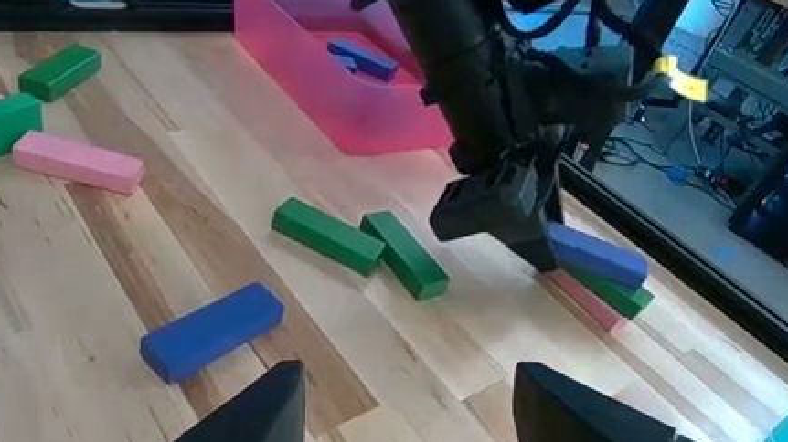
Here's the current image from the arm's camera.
Which is at a greater distance from the camera, the green block at (302, 220) or the blue block at (183, 346)?
Farther: the green block
Can u tell how long the blue block at (183, 346) is
It comes to about 7.6 centimetres.
Calculate the distance from the pink block at (46, 154) to the blue block at (183, 346).
Just about 17.7 centimetres.
